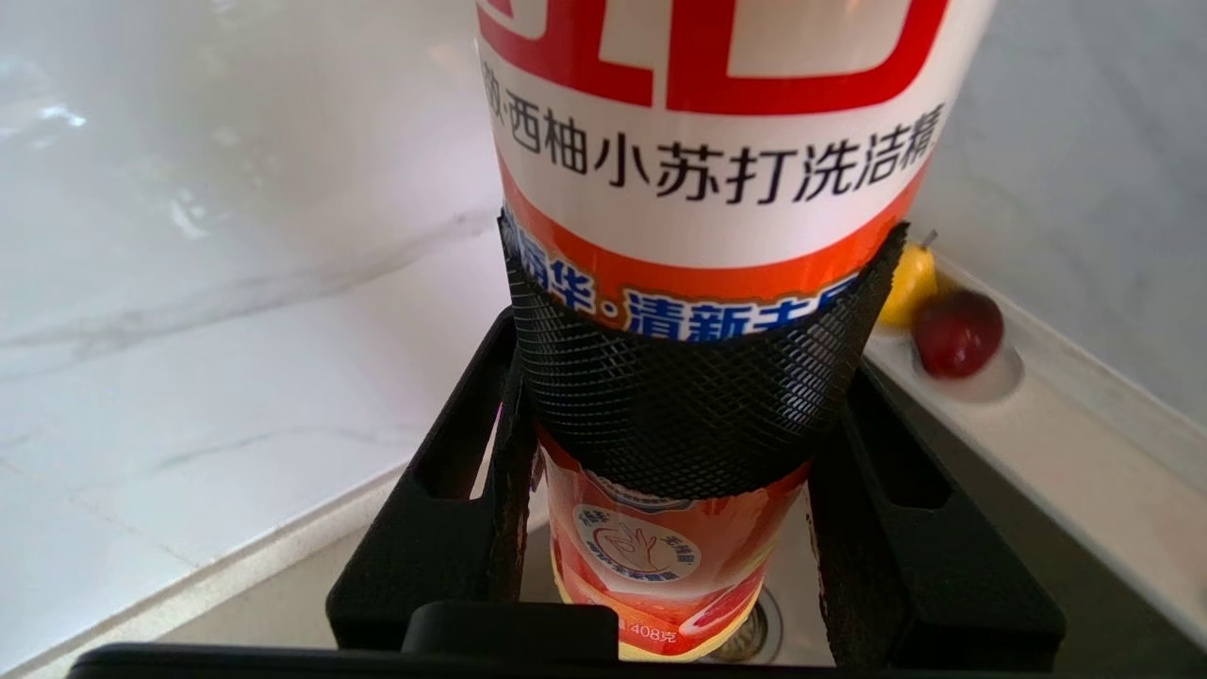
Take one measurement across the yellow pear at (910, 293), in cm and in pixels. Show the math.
True size ≈ 10.5 cm
Endpoints: (899, 327), (933, 231)
Size in pixels = √((933 - 899)² + (327 - 231)²) = 102 px
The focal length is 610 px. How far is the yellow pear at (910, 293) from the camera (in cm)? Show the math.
Depth = focal length · true size / size in pixels = 610 · 10.5 / 102 = 62.8 cm
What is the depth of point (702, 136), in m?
0.056
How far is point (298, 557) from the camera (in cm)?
59.7
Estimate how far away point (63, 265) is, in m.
0.336
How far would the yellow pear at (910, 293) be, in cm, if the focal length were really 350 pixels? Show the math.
Depth = focal length · true size / size in pixels = 350 · 10.5 / 102 = 36.0 cm
